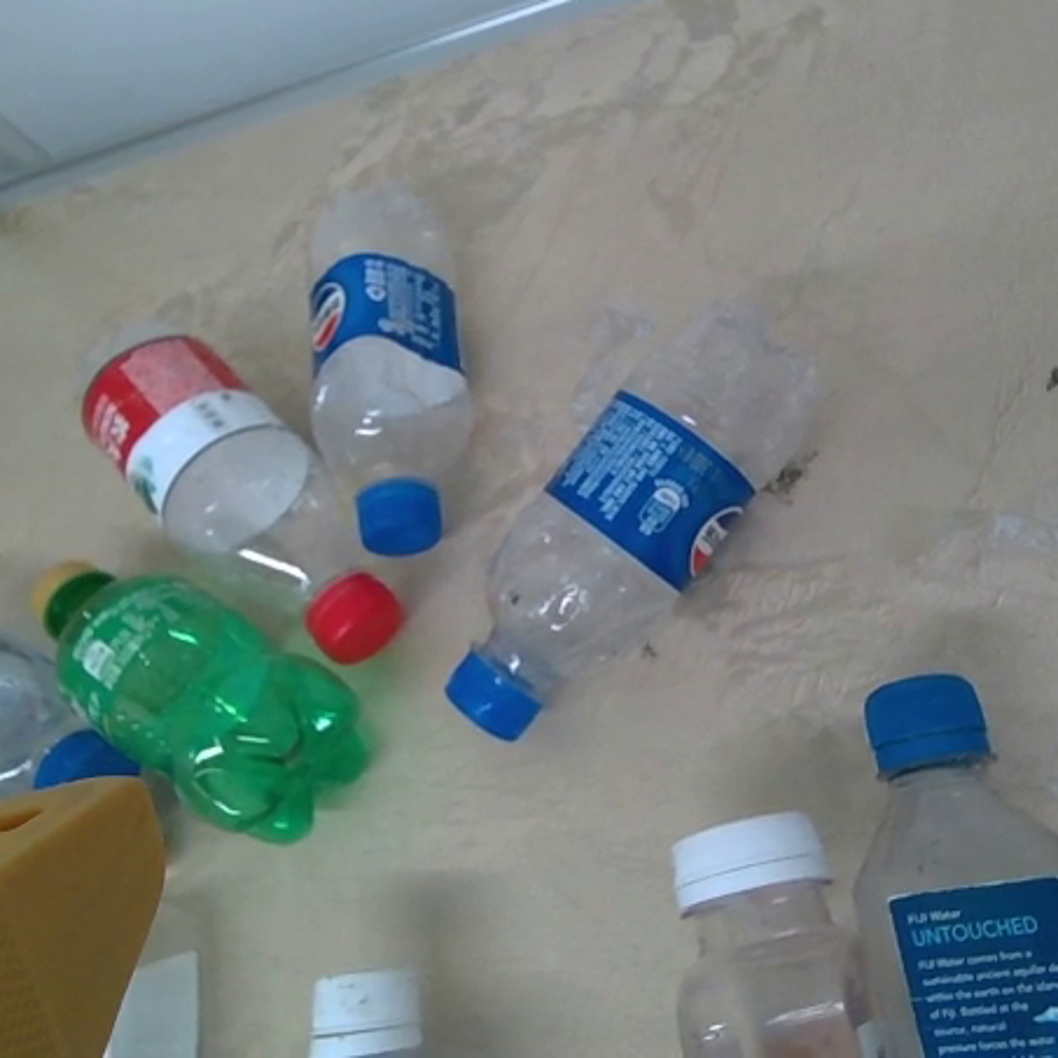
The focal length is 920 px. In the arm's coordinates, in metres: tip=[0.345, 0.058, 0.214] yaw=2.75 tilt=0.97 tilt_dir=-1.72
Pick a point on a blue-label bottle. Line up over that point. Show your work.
Blue-label bottle: at (629, 510)
Where the gripper would land: (835, 902)
Gap right in the picture ≈ -0.048 m
Gap up in the picture ≈ 0.108 m
Picture right, in the arm's axes = (cos(yaw), sin(yaw)) = (cos(2.75), sin(2.75)) = (-0.924, 0.382)
Picture up, in the arm's axes = (-sin(yaw), cos(yaw)) = (-0.382, -0.924)
Move = gap right × picture right + gap up × picture up = -0.048 × (-0.924, 0.382) + 0.108 × (-0.382, -0.924) = (0.003, -0.118) m
New position = tip + move = (0.345, 0.058) + (0.003, -0.118) = (0.348, -0.060) m
Length of the move = √(0.003² + (-0.118)²) = 0.118 m
Lined up already (within 0.02 m)? 0.118 ≥ 0.02, so no
